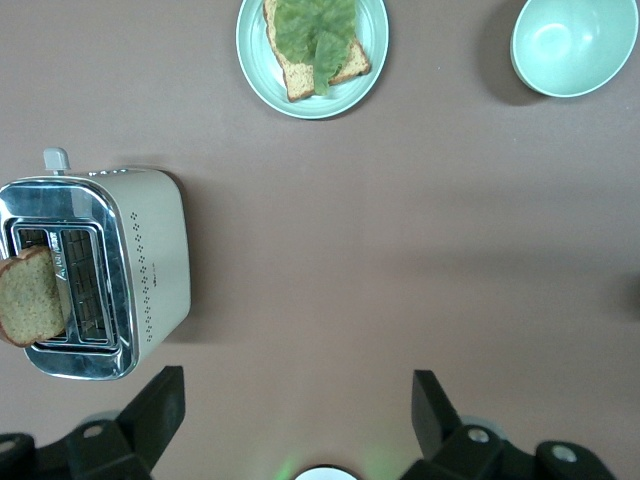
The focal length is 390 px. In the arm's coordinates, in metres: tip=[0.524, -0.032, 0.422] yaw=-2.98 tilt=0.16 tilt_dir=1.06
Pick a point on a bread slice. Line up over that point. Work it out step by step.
Bread slice: at (31, 294)
Going straight down, the gripper lands at: (343, 226)
Gap right in the image ≈ -0.345 m
Gap up in the image ≈ -0.044 m
Image right, in the arm's axes = (cos(yaw), sin(yaw)) = (cos(-2.98), sin(-2.98)) = (-0.987, -0.161)
Image up, in the arm's axes = (-sin(yaw), cos(yaw)) = (0.161, -0.987)
Move = gap right × image right + gap up × image up = -0.345 × (-0.987, -0.161) + (-0.044) × (0.161, -0.987) = (0.333, 0.099) m
New position = tip + move = (0.524, -0.032) + (0.333, 0.099) = (0.857, 0.067) m
Distance to move = √(0.333² + 0.099²) = 0.347 m
Lined up before the move (within 0.02 m)? 0.347 ≥ 0.02, so no
